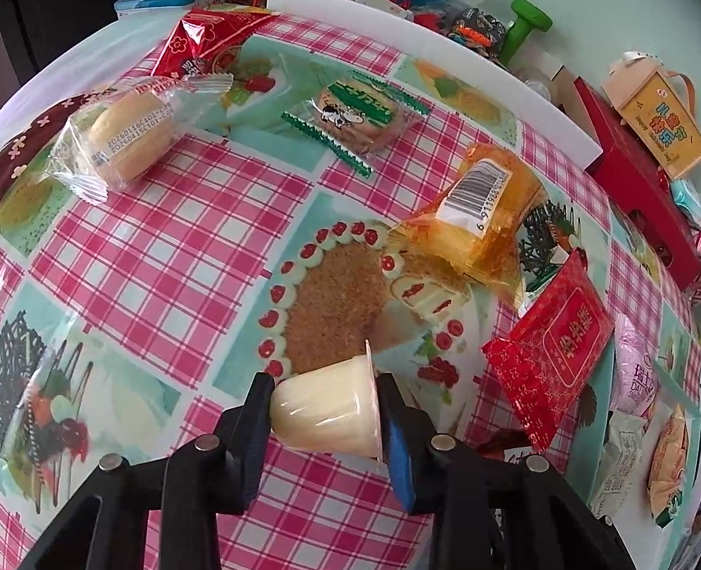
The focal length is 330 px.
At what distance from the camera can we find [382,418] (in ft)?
0.324

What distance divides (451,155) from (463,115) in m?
0.053

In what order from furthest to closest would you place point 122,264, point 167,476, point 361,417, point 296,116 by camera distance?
point 296,116
point 122,264
point 361,417
point 167,476

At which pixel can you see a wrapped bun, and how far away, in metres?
[127,138], 0.114 metres

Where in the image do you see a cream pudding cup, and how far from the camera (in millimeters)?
(328, 415), 102 millimeters

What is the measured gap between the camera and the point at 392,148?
0.200 meters

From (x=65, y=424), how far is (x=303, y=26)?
337mm

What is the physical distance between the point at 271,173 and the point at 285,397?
0.121 meters

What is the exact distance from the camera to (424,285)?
0.170 metres

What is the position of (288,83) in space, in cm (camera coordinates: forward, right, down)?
(19.6, -4.1, -14.5)

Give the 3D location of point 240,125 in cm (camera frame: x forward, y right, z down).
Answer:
(17.7, -6.6, -10.1)

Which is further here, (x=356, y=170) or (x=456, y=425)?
(x=356, y=170)

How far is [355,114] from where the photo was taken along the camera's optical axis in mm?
175

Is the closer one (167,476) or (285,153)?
(167,476)

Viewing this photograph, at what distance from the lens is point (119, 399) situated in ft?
0.357

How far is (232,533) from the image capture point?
101 mm

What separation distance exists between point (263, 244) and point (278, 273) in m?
0.017

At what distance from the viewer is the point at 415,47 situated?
258 millimetres

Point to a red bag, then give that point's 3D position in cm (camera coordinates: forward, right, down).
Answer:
(207, 37), at (13.6, -8.0, -14.9)

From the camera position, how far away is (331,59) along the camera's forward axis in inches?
8.38

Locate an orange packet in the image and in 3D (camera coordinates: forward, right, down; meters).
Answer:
(481, 217), at (0.138, 0.060, -0.031)

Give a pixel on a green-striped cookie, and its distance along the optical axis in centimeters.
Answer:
[354, 111], 17.6 centimeters
